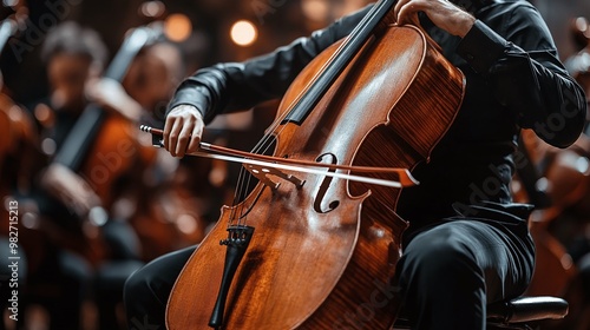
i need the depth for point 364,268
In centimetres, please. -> 244.8
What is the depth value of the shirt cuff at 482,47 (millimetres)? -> 2778
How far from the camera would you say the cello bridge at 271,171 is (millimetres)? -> 2633
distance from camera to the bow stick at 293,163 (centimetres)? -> 262.2
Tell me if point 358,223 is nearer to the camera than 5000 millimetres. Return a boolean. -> true
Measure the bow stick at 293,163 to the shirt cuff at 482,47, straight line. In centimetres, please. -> 53.1
